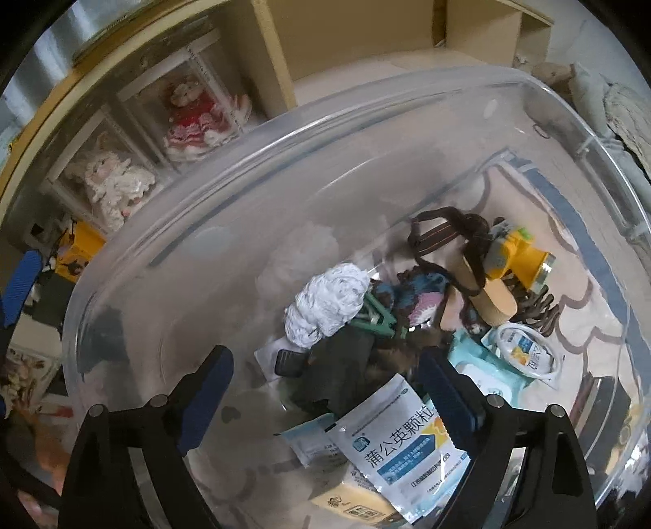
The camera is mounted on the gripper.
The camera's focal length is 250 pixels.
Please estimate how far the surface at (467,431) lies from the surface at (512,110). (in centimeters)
Roughly 22.8cm in a straight line.

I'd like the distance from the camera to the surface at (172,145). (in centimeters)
Depth: 30.6cm.

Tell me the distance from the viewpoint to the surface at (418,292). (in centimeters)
The depth is 22.3cm.

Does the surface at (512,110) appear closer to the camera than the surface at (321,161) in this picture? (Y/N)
N

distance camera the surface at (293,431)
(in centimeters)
That's 17.5cm.

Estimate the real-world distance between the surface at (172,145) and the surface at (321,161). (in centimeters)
36.4cm

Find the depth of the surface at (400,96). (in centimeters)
Looks like 8.8cm.

